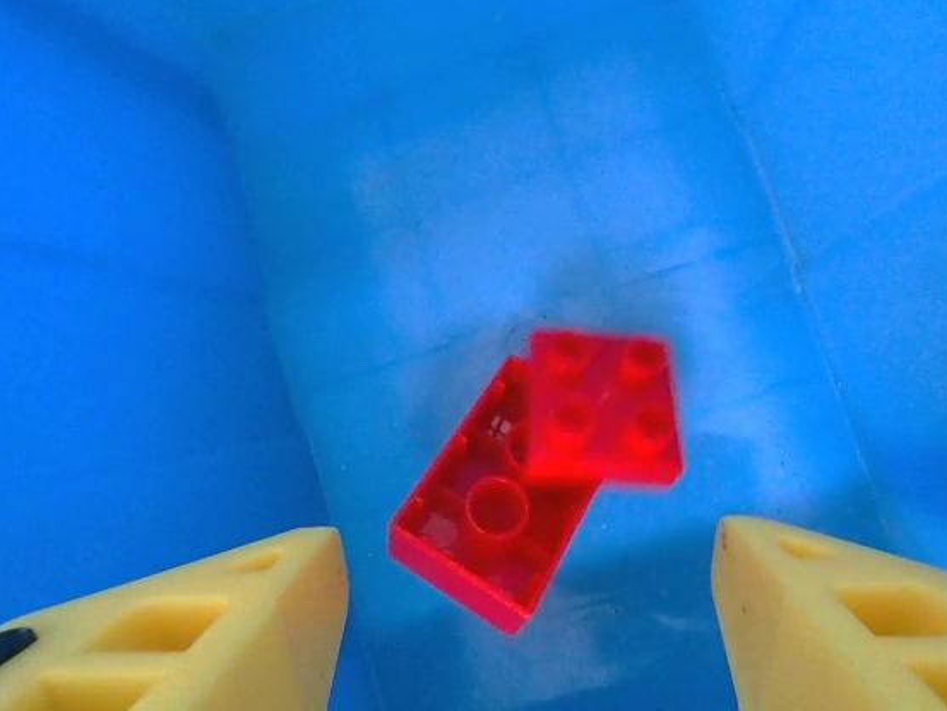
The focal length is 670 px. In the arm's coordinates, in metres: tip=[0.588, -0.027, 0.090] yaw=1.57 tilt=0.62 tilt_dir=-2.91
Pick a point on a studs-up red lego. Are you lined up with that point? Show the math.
Studs-up red lego: at (605, 424)
Spot straight below the gripper: (559, 511)
Offset right in the image ≈ 0.010 m
Offset up in the image ≈ 0.017 m
Image right, in the arm's axes = (cos(yaw), sin(yaw)) = (cos(1.57), sin(1.57)) = (0.001, 1.000)
Image up, in the arm's axes = (-sin(yaw), cos(yaw)) = (-1.000, 0.001)
Move = offset right × image right + offset up × image up = 0.010 × (0.001, 1.000) + 0.017 × (-1.000, 0.001) = (-0.017, 0.010) m
Goal = tip + move = (0.588, -0.027) + (-0.017, 0.010) = (0.571, -0.017) m
Distance to move = √((-0.017)² + 0.010²) = 0.01972 m
Lined up (within 0.02 m)? 0.01972 < 0.02, so yes
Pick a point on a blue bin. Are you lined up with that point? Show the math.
Blue bin: at (310, 141)
Spot straight below the gripper: (559, 511)
Offset right in the image ≈ -0.064 m
Offset up in the image ≈ 0.090 m
Image right, in the arm's axes = (cos(yaw), sin(yaw)) = (cos(1.57), sin(1.57)) = (0.001, 1.000)
Image up, in the arm's axes = (-sin(yaw), cos(yaw)) = (-1.000, 0.001)
Move = offset right × image right + offset up × image up = -0.064 × (0.001, 1.000) + 0.090 × (-1.000, 0.001) = (-0.090, -0.064) m
Goal = tip + move = (0.588, -0.027) + (-0.090, -0.064) = (0.498, -0.091) m
Distance to move = √((-0.090)² + (-0.064)²) = 0.110 m
Lined up (within 0.02 m)? 0.110 ≥ 0.02, so no
